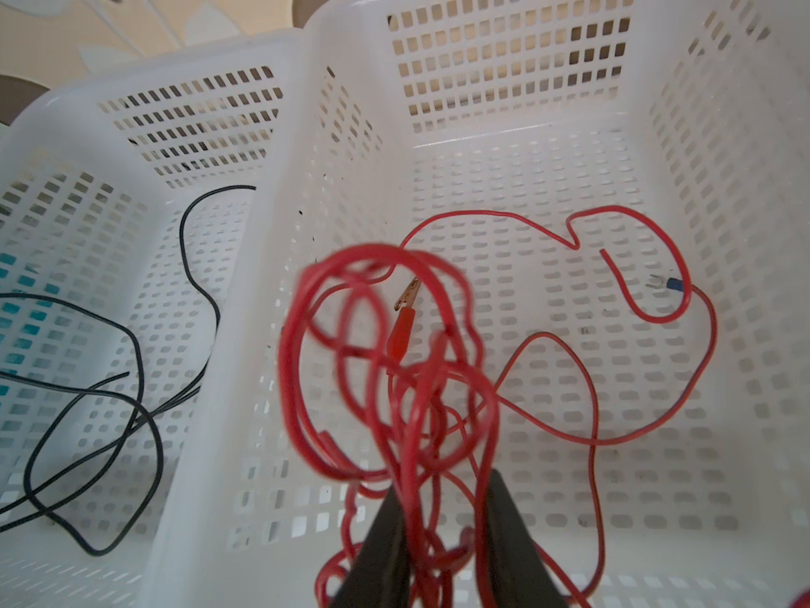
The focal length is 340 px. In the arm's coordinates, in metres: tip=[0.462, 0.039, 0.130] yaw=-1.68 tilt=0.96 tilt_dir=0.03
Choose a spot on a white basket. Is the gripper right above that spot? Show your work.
White basket: at (65, 214)
Spot straight below the gripper: (480, 486)
Gap right in the picture ~ -0.322 m
Gap up in the picture ~ 0.185 m
Picture right, in the arm's axes = (cos(yaw), sin(yaw)) = (cos(-1.68), sin(-1.68)) = (-0.109, -0.994)
Picture up, in the arm's axes = (-sin(yaw), cos(yaw)) = (0.994, -0.109)
Move = gap right * picture right + gap up * picture up = -0.322 * (-0.109, -0.994) + 0.185 * (0.994, -0.109) = (0.219, 0.300) m
Target = tip + move = (0.462, 0.039) + (0.219, 0.300) = (0.681, 0.339) m
Length of the move = sqrt(0.219**2 + 0.300**2) = 0.371 m
Lined up (within 0.02 m)? 0.371 >= 0.02, so no
